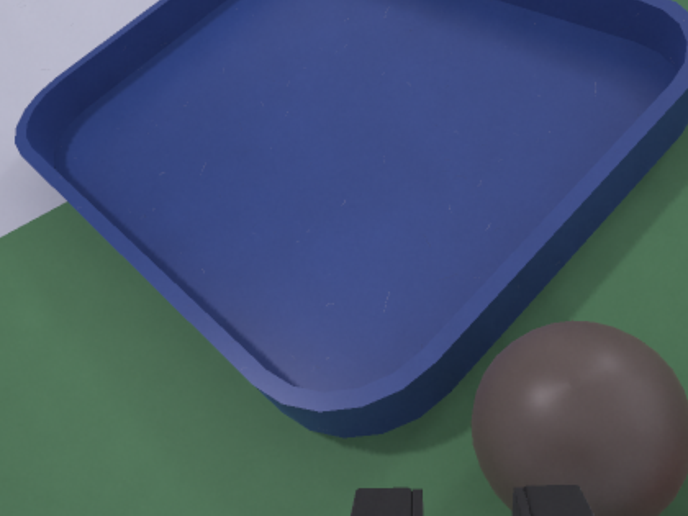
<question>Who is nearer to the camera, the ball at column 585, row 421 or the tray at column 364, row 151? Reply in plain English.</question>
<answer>The ball is the nearer one.</answer>
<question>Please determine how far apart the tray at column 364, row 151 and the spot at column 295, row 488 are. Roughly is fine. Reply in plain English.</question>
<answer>Straight line: 143 millimeters.</answer>
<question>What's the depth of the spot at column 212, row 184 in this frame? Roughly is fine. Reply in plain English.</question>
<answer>It's 291 millimeters away.</answer>
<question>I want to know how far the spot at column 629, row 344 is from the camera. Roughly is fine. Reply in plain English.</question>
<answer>It's about 138 millimeters away.</answer>
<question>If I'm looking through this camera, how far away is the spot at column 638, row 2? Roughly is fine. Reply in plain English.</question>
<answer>245 millimeters or so.</answer>
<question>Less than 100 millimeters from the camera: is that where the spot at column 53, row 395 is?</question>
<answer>nope</answer>
